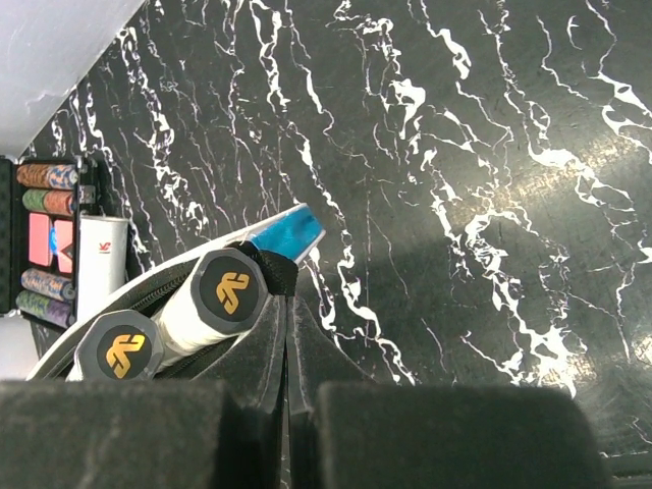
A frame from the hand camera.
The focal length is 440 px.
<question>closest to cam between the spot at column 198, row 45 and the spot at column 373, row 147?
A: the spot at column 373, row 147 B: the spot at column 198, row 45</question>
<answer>A: the spot at column 373, row 147</answer>
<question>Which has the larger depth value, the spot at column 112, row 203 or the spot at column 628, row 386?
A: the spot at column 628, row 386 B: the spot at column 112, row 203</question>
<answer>B: the spot at column 112, row 203</answer>
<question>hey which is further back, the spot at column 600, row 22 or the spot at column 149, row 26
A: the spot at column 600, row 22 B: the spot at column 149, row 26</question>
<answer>B: the spot at column 149, row 26</answer>
